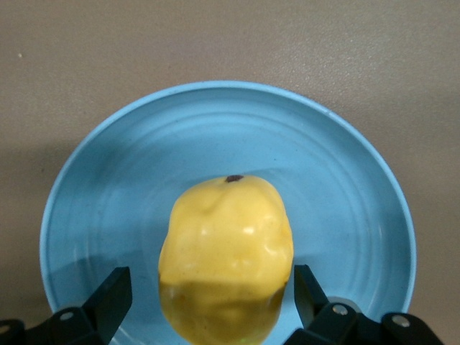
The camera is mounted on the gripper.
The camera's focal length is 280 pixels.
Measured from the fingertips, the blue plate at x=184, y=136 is 0.083 meters away.
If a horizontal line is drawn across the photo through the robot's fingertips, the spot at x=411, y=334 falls below it.
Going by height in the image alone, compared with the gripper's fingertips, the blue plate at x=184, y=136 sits higher.
